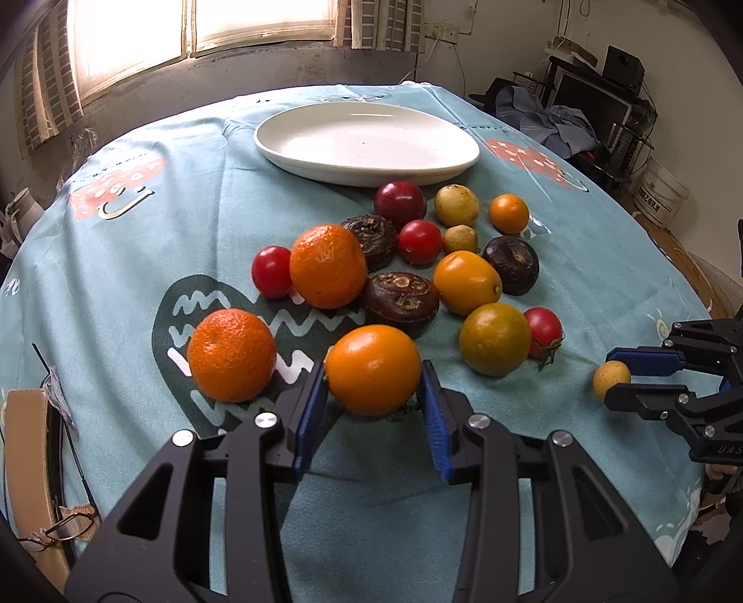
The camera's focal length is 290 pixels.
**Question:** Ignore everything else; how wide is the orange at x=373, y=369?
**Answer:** about 3.8 cm

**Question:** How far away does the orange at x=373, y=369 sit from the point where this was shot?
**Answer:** about 10.1 cm

